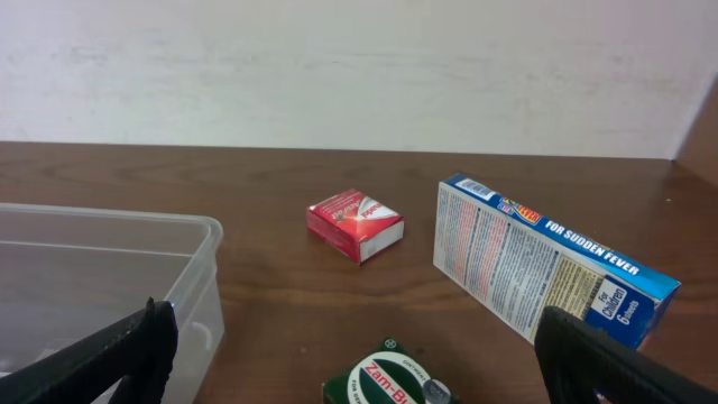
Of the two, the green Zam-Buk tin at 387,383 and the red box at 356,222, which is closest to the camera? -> green Zam-Buk tin
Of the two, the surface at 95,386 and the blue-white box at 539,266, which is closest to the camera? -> surface at 95,386
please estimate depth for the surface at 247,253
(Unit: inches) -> 15.1
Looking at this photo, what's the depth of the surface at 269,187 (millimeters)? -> 501
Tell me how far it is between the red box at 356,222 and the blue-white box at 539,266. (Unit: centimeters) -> 17.5
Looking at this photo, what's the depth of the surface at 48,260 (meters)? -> 0.285
